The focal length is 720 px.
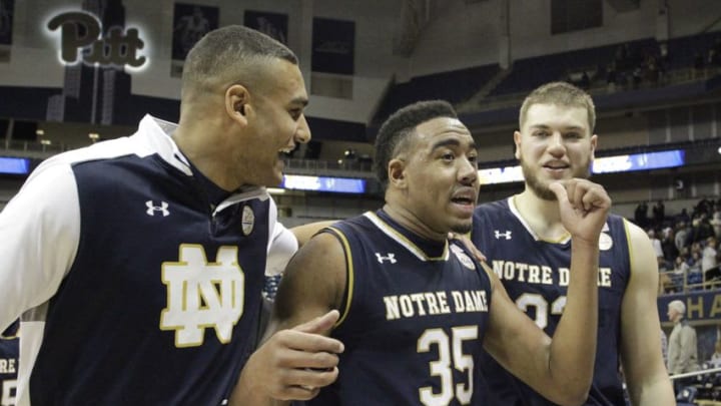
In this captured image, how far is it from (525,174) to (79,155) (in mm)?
1925

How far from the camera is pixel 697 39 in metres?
23.6

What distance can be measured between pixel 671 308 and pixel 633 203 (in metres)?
13.3

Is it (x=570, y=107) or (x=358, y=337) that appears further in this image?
(x=570, y=107)

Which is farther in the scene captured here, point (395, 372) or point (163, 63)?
point (163, 63)

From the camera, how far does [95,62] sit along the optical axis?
27.1 meters

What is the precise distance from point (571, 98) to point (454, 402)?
1.44m

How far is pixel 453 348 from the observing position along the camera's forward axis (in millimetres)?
2428

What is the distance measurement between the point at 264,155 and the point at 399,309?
68 cm

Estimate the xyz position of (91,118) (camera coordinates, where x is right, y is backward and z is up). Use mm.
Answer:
(-9831, -26469, 3076)

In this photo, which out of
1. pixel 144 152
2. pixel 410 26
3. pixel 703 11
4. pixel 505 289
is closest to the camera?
pixel 144 152

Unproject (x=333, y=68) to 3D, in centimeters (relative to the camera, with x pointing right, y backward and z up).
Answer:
(-109, -2962, 549)

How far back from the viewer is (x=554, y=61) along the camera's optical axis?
2627cm

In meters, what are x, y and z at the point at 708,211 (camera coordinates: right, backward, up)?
(9.20, -19.14, -0.21)

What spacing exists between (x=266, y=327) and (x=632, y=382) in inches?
61.5

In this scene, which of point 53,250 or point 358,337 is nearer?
point 53,250

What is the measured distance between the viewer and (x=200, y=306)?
2037 millimetres

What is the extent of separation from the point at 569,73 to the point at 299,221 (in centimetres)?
1140

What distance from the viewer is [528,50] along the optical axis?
2738cm

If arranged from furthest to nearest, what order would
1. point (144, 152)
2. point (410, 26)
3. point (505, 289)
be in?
1. point (410, 26)
2. point (505, 289)
3. point (144, 152)

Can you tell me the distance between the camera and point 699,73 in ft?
72.4

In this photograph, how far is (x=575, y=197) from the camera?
252 cm

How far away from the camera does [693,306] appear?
12586mm
